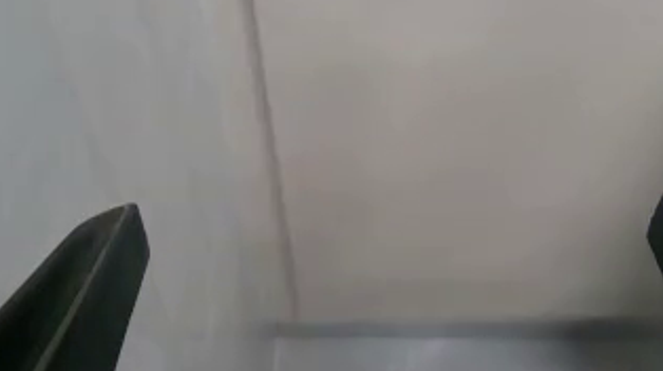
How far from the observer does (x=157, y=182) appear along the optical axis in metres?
0.342

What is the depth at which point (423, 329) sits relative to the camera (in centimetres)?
79.3

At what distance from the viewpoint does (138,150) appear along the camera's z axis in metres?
0.316

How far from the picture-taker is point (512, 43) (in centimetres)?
47.0

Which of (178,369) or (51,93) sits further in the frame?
(178,369)

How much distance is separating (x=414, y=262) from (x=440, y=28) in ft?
0.826

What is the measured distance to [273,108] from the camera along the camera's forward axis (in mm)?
505

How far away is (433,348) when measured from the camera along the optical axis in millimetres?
785

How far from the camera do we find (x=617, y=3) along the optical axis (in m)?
0.448

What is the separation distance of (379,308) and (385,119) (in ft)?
0.822

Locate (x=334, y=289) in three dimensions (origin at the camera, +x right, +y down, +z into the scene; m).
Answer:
(0.004, 0.102, 0.670)

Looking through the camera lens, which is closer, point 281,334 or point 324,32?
point 324,32

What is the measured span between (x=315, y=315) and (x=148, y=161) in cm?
40.3

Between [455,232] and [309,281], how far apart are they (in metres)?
0.149

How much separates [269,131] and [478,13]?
0.170 m

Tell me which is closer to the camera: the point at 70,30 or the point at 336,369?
the point at 70,30

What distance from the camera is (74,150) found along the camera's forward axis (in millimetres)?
244

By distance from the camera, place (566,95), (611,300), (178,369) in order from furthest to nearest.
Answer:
(611,300)
(566,95)
(178,369)

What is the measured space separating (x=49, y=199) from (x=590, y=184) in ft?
1.515

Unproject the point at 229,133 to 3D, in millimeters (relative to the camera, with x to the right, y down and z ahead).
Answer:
(-74, -37, 513)

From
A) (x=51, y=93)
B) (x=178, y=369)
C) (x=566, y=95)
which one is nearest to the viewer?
(x=51, y=93)

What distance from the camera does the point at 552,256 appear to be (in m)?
0.638

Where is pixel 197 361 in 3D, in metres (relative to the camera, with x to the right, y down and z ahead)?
(-0.083, 0.110, 0.425)
